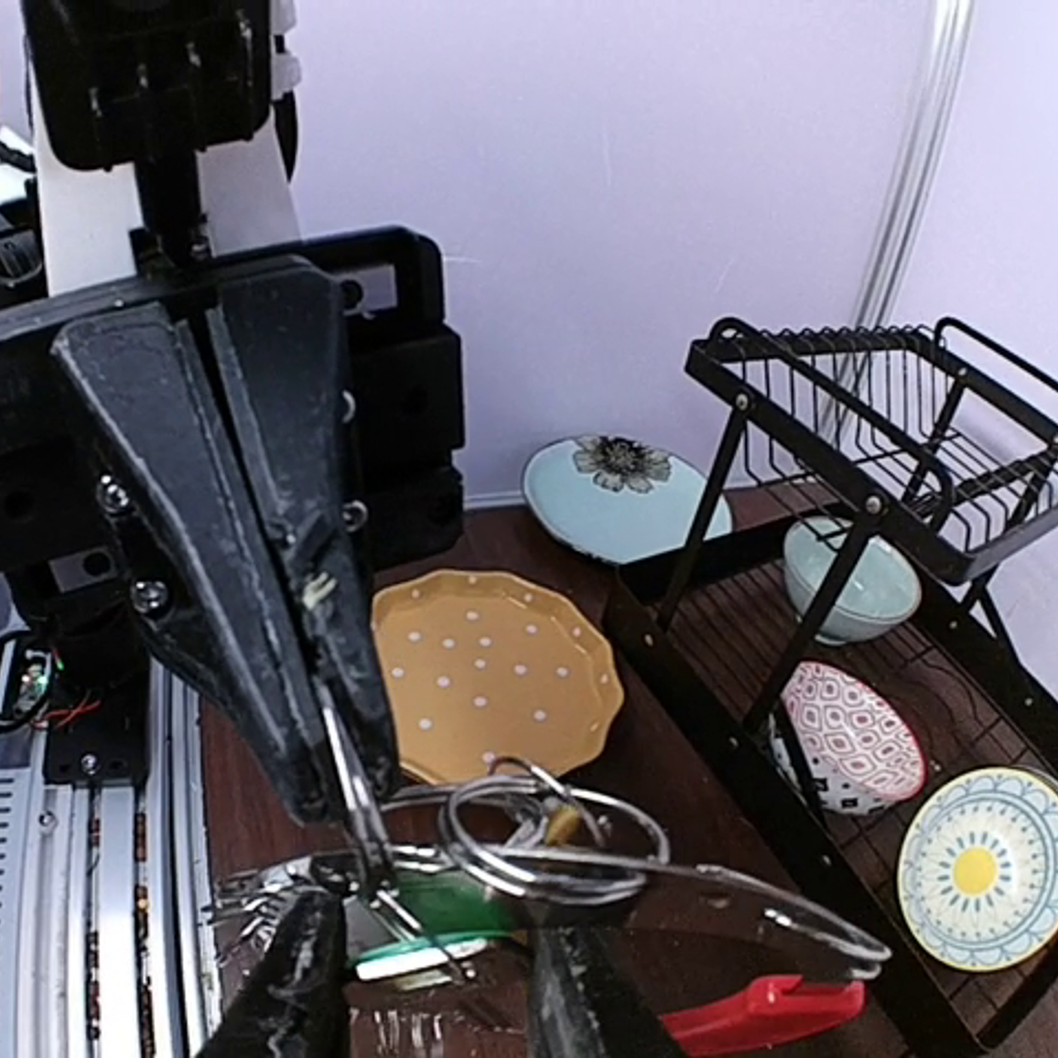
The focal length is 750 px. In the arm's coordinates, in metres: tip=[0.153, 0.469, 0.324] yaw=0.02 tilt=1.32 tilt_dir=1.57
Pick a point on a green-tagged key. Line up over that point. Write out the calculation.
Green-tagged key: at (417, 955)
Where the gripper would land: (438, 925)
Gap right in the picture ≈ -0.003 m
Gap up in the picture ≈ -0.007 m
Picture right, in the arm's axes = (cos(yaw), sin(yaw)) = (cos(0.02), sin(0.02)) = (1.000, 0.020)
Picture up, in the arm's axes = (-sin(yaw), cos(yaw)) = (-0.020, 1.000)
Move = gap right × picture right + gap up × picture up = -0.003 × (1.000, 0.020) + (-0.007) × (-0.020, 1.000) = (-0.003, -0.007) m
Goal = tip + move = (0.153, 0.469) + (-0.003, -0.007) = (0.150, 0.462) m
Length of the move = √((-0.003)² + (-0.007)²) = 0.008 m
Already lined up (within 0.02 m)? 0.008 < 0.02, so yes
